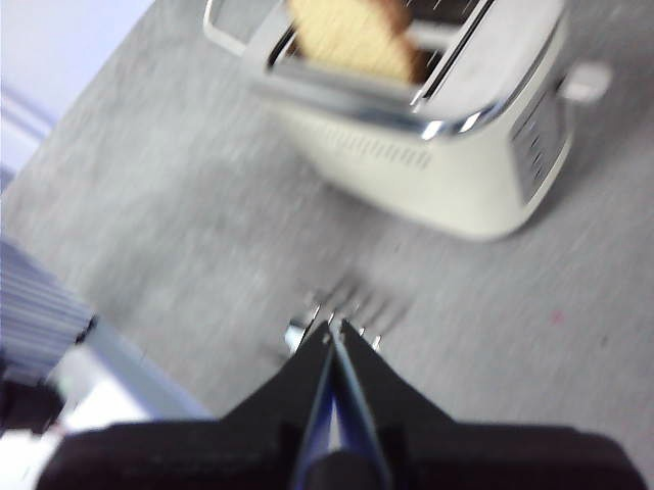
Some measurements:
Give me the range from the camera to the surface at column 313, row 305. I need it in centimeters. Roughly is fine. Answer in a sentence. The surface at column 313, row 305 sits about 48 centimeters away.
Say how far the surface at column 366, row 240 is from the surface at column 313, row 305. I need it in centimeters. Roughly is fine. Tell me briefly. Approximately 9 centimeters.
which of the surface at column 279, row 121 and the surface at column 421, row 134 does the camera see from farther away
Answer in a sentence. The surface at column 279, row 121 is the more distant one.
